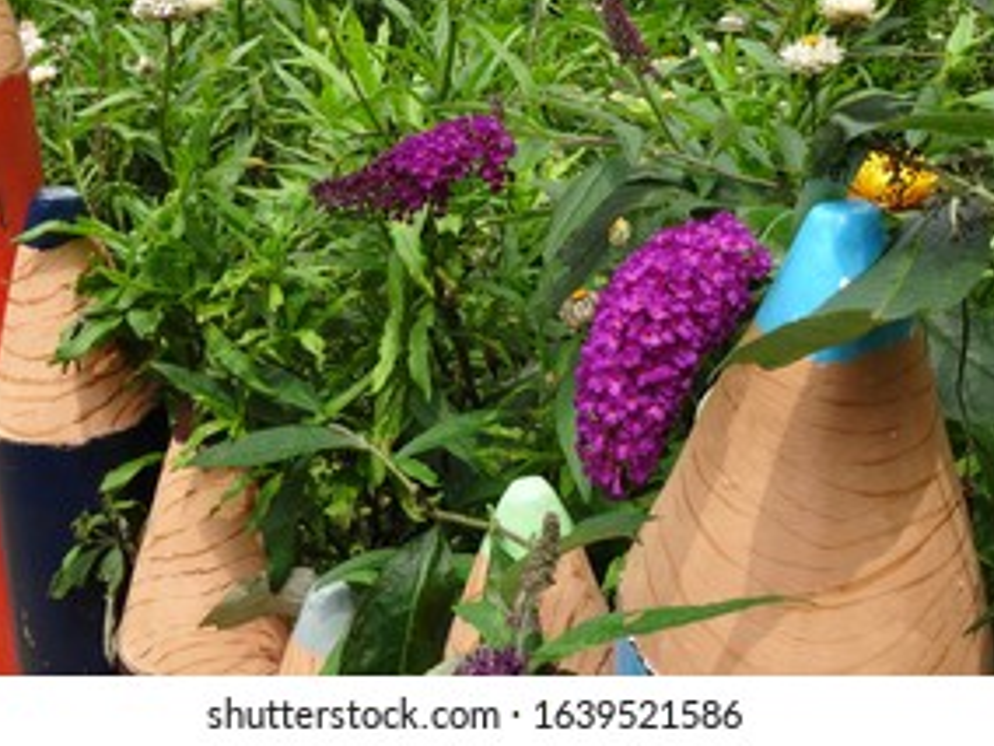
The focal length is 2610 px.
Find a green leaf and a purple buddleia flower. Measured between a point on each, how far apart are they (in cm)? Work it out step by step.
Green leaf: pixel (887, 288), depth ≈ 112.1 cm
Purple buddleia flower: pixel (659, 341), depth ≈ 120.4 cm
Gap in the image plane ≈ 9.5 cm
Depth gap = 120.4 - 112.1 = 8.3 cm
Distance = √(gap in the image plane² + depth gap²) = √(9.5² + 8.3²) = 12.6 cm
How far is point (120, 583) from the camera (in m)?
1.580
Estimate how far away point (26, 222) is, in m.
1.551
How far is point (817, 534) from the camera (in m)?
1.162
